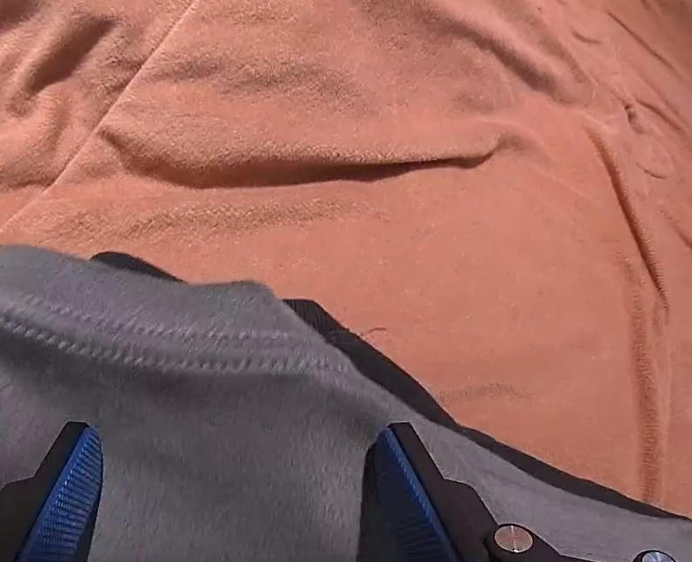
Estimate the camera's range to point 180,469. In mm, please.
104 mm
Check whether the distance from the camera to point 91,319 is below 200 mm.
yes
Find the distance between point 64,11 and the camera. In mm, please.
174 mm
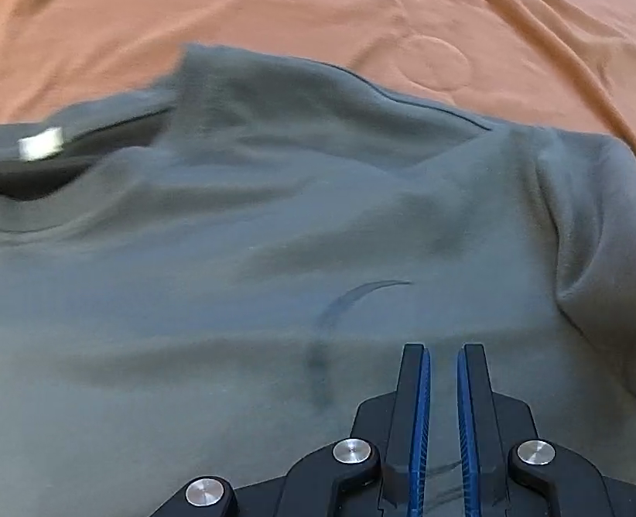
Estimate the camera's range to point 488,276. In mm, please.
209 mm
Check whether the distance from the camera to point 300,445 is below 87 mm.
no
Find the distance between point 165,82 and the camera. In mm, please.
244 mm
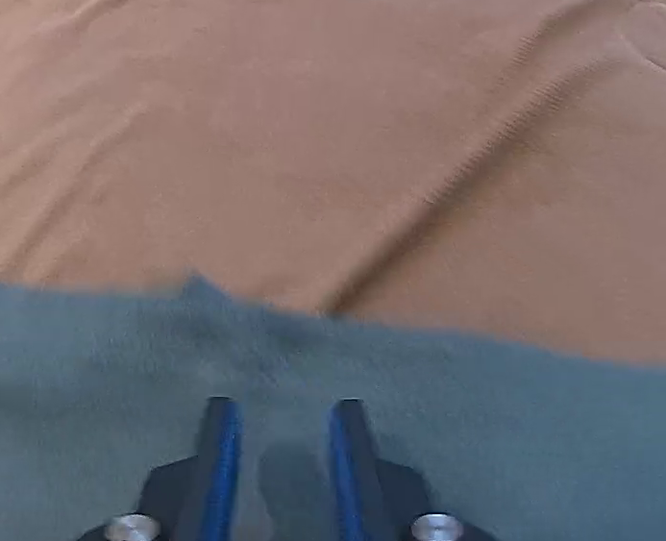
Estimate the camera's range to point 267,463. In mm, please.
134 mm
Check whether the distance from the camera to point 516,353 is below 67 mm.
no
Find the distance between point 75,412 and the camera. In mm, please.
140 mm
